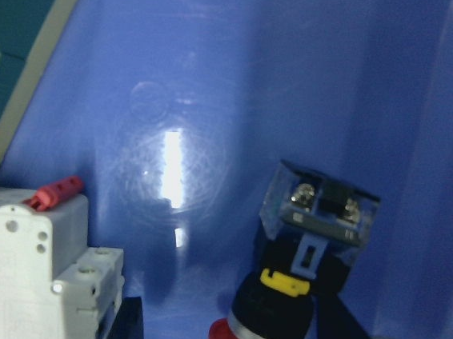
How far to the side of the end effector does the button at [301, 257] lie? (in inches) right 0.8in
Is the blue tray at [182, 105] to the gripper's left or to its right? left
